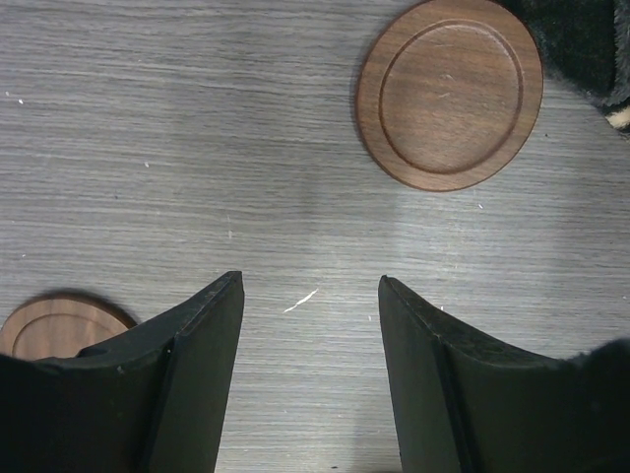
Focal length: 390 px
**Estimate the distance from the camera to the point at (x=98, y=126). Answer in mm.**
About 192 mm

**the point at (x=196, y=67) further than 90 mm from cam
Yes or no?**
Yes

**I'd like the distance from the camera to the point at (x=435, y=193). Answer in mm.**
About 205 mm

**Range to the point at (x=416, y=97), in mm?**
About 184 mm

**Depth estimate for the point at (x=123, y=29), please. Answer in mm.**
About 179 mm

